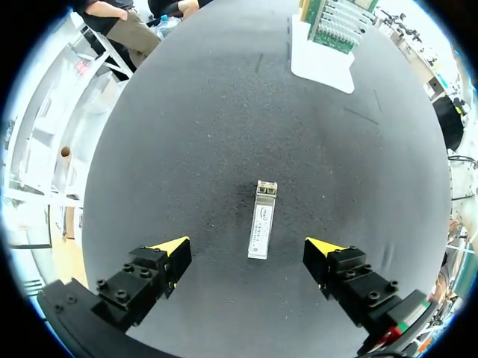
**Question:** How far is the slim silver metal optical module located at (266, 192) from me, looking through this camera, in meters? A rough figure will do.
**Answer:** 0.11

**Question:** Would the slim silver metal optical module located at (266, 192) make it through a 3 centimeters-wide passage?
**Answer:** yes

